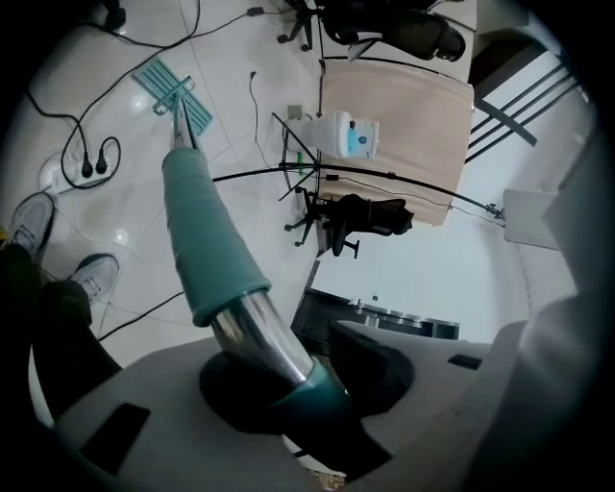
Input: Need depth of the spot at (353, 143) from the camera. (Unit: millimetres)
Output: Roughly 1027 mm from the viewpoint.
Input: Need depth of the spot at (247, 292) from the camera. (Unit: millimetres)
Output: Roughly 62 mm from the viewpoint.
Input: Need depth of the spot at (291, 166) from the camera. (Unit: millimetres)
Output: Roughly 678 mm from the viewpoint.
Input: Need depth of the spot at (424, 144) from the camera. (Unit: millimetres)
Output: Roughly 1138 mm from the viewpoint.
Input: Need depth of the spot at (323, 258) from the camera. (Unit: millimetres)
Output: Roughly 2788 mm from the viewpoint.
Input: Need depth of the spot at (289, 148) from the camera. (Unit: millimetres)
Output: Roughly 995 mm from the viewpoint.
